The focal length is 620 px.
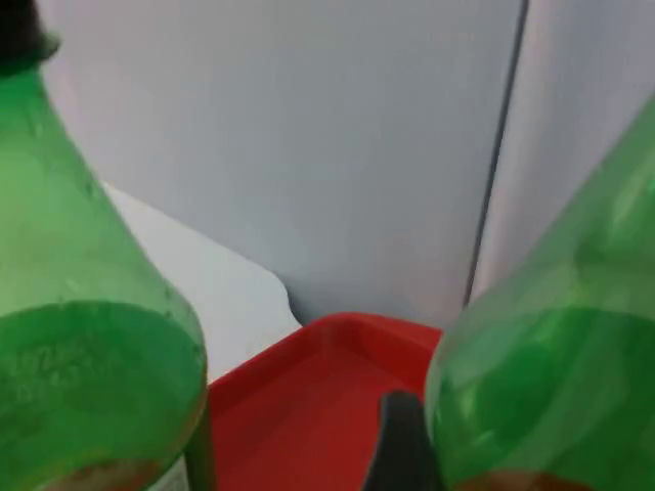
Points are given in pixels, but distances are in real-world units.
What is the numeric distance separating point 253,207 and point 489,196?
0.165 meters

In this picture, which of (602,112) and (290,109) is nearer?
(602,112)

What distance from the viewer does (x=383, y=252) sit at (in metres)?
0.341

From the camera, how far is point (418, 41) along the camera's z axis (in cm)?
27.0

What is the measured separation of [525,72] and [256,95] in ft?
0.512

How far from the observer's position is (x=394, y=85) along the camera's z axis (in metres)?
0.287

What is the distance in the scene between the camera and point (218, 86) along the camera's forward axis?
36.4 centimetres

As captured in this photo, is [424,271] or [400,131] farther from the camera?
[424,271]

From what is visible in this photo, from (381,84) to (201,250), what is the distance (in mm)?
210

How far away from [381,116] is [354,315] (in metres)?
0.121

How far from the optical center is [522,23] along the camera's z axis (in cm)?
24.0

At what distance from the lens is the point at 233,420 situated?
0.317 meters

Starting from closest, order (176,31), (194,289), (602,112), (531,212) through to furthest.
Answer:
(602,112)
(531,212)
(176,31)
(194,289)

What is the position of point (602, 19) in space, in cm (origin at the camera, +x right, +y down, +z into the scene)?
(9.6, -8.5, 22.0)

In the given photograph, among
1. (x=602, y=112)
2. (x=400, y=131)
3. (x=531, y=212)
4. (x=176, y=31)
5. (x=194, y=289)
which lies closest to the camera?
(x=602, y=112)

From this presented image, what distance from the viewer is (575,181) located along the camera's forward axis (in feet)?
0.832

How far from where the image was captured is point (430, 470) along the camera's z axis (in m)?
0.084

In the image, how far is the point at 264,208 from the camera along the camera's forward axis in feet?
1.280

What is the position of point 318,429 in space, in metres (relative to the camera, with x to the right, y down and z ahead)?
(-0.004, 0.086, 0.323)

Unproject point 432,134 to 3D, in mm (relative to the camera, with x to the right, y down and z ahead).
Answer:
(49, -59, 287)

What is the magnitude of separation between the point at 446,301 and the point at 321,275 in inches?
3.42

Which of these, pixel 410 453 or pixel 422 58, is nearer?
pixel 410 453

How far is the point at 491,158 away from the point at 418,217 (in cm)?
5.3
